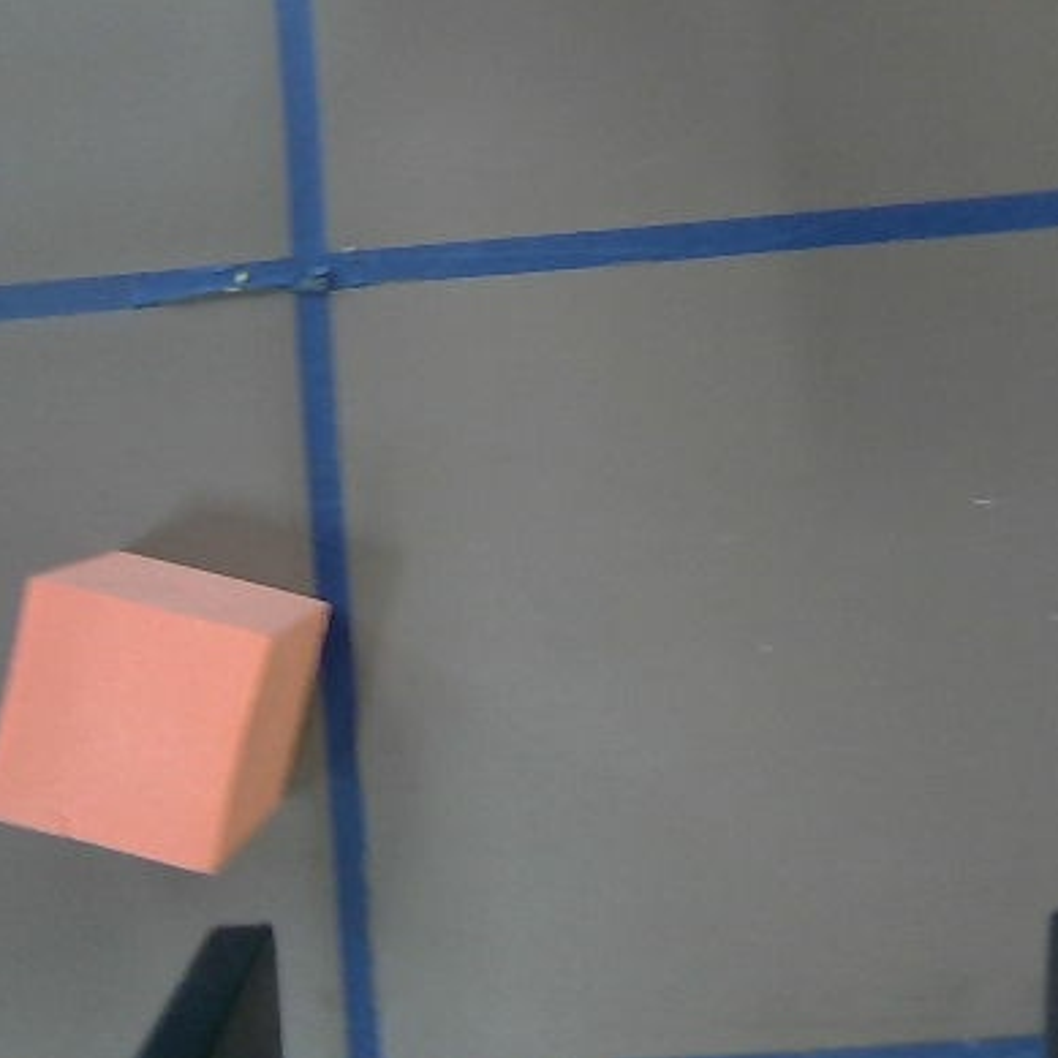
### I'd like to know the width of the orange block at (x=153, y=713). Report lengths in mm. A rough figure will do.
79

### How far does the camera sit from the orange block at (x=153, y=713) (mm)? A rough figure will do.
299

